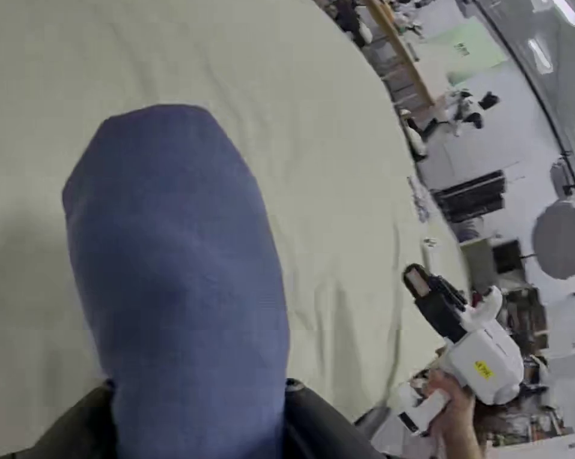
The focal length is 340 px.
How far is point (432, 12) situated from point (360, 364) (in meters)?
7.617

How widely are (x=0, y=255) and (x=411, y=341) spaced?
0.834 metres

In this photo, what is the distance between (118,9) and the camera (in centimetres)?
26.8

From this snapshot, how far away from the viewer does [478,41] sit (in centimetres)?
451.2

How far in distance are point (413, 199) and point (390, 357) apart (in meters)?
0.665

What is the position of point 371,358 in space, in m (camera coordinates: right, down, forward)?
(0.155, 0.224, 0.576)

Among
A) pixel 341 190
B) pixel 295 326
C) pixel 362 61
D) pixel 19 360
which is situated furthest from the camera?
pixel 362 61

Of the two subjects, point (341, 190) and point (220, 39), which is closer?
point (220, 39)

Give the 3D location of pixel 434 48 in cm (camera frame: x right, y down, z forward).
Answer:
(258.0, -285.9, 490.2)

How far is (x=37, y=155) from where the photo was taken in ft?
0.580

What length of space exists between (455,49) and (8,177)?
611.5cm

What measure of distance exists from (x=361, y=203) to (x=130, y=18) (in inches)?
21.30

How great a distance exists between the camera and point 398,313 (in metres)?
0.745

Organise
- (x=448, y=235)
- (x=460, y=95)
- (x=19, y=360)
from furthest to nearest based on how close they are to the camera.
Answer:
(x=460, y=95) > (x=448, y=235) > (x=19, y=360)

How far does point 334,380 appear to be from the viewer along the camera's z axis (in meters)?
0.453

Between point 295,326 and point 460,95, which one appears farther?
point 460,95

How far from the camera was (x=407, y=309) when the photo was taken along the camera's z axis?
802 millimetres

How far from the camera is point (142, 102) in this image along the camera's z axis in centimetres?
27.0

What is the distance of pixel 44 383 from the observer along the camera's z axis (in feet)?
0.503

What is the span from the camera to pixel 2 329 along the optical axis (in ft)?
0.454

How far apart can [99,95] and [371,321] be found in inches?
21.78

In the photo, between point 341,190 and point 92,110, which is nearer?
point 92,110

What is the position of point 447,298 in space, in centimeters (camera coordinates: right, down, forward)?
(22.3, 9.3, 44.1)
